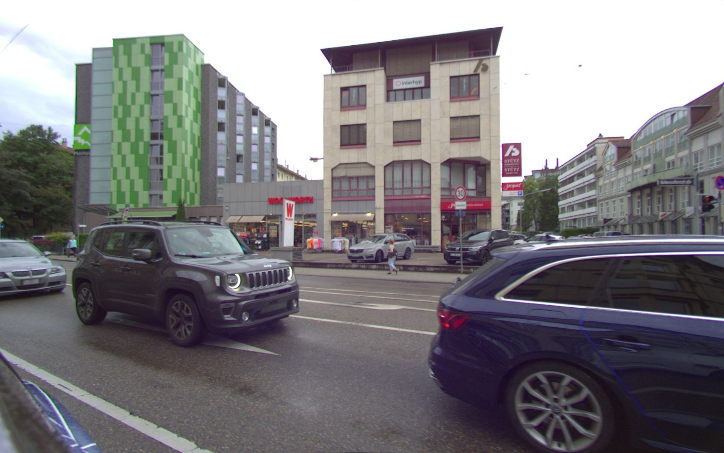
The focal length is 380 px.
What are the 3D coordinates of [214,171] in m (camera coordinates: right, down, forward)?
(-17.00, -6.22, 45.17)

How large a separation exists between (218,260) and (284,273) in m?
0.98

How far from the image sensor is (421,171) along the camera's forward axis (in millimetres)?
28655

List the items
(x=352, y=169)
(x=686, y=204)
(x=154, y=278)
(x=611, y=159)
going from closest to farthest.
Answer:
(x=154, y=278) < (x=352, y=169) < (x=686, y=204) < (x=611, y=159)

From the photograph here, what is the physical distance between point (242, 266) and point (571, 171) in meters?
82.1

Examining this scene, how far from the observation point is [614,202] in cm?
5632

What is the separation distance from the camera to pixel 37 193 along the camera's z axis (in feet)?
191

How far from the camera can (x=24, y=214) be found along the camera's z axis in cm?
5414

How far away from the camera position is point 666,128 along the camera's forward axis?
4248 centimetres

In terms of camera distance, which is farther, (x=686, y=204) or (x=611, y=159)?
(x=611, y=159)

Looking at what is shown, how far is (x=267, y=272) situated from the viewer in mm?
5288

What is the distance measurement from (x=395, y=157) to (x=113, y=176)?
31441 millimetres

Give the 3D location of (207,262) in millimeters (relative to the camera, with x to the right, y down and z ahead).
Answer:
(-2183, 528, 5532)

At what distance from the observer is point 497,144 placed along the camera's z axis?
27.2 meters

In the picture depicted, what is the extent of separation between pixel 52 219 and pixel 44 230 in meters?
2.00

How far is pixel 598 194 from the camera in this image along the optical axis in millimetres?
61525

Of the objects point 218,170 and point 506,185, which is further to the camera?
point 218,170

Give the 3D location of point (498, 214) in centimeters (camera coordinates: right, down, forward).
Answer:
(1017, -72, 2698)

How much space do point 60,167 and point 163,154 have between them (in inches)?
1512

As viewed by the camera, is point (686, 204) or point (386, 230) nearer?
point (386, 230)

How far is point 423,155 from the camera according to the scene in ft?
93.3

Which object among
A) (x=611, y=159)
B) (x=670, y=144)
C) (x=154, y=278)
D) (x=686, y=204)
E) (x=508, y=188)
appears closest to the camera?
(x=154, y=278)

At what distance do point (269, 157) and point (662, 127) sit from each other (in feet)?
173
